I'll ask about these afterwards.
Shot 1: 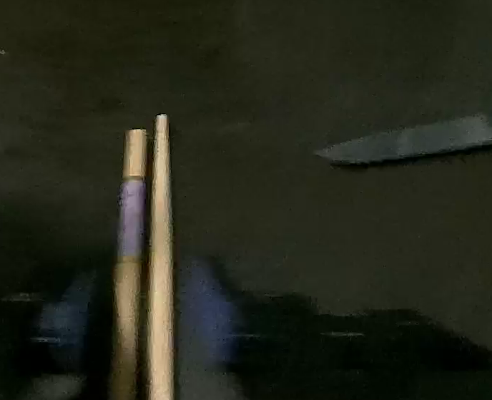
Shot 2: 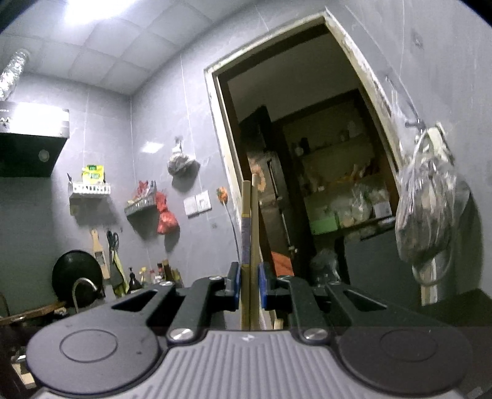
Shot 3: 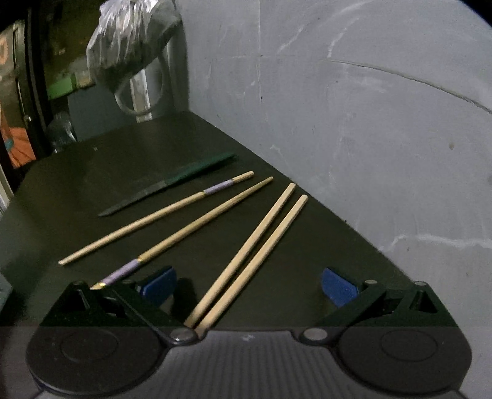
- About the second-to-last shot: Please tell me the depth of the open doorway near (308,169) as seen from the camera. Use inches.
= 83.2
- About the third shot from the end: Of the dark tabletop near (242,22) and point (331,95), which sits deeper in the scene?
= dark tabletop near (242,22)
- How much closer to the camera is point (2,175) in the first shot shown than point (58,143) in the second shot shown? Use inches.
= 18.3
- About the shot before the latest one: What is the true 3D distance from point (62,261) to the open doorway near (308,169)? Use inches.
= 81.8
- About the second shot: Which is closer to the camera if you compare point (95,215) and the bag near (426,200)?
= bag near (426,200)
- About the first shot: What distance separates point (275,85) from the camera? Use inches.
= 10.2
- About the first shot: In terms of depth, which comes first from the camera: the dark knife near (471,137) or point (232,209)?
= point (232,209)
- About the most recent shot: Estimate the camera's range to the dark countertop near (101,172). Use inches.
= 12.2
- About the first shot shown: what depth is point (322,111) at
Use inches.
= 9.7
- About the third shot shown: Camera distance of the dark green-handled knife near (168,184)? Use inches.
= 10.2
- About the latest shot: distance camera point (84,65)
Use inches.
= 47.6
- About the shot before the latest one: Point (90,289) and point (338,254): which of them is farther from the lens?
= point (338,254)
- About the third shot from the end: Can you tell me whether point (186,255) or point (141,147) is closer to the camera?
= point (186,255)
